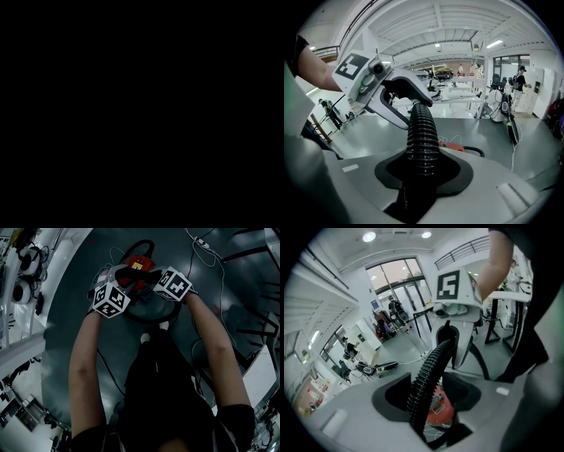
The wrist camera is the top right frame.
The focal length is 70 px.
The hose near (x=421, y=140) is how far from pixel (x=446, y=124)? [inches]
About 45.4 inches apart.
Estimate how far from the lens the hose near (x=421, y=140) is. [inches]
Maybe 3.2 inches.
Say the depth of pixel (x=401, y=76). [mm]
113 millimetres from the camera.
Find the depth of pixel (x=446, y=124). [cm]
Approximately 115.0 centimetres.
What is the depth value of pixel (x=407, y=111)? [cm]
Around 196.0 centimetres.
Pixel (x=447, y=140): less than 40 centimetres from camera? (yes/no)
no
